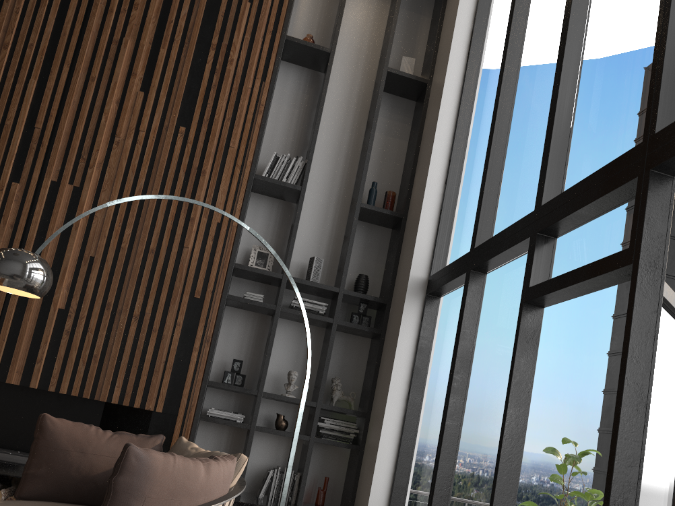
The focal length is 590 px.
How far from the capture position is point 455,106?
17.7 ft

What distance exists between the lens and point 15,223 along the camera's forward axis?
184 inches

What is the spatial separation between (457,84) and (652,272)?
138 inches

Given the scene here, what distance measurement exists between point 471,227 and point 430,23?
2847mm

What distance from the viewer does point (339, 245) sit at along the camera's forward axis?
5.66 meters

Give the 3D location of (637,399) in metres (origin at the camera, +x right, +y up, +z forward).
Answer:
(1.14, -0.55, 2.17)

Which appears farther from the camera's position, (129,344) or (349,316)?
(349,316)

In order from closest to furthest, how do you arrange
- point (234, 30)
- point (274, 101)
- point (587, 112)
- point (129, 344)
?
point (587, 112) < point (129, 344) < point (234, 30) < point (274, 101)

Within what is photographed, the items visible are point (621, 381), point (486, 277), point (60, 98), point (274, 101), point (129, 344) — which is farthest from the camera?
point (274, 101)

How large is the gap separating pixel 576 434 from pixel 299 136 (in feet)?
64.5

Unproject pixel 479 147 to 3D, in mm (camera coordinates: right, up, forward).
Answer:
(1134, 826, 4889)

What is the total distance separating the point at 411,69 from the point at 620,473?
15.6ft

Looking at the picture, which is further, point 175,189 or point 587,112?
point 175,189

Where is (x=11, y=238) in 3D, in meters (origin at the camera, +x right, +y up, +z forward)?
(-2.51, 0.11, 4.63)

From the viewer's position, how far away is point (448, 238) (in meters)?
5.03

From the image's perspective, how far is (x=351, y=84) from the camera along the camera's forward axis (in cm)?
612

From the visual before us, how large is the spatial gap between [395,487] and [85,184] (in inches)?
134

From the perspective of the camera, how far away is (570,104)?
3.49m

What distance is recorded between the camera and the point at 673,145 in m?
2.34

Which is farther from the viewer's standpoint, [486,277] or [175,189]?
[175,189]

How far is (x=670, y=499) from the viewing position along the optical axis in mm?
1913

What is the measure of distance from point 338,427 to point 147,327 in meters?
1.79

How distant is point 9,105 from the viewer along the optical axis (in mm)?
4897
